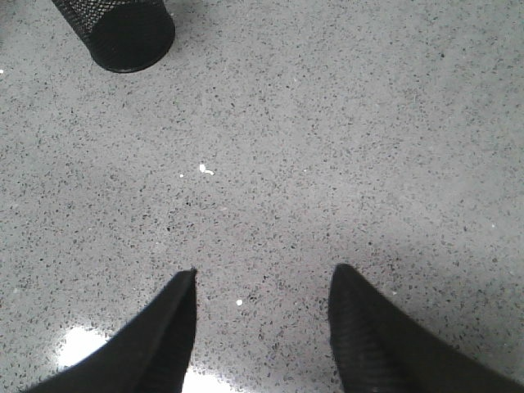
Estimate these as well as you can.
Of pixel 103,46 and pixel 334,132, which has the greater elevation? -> pixel 103,46
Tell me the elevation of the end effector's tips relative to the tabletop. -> roughly 6.8 inches
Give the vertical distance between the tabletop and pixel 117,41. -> roughly 1.4 inches
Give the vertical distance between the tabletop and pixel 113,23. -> roughly 2.1 inches
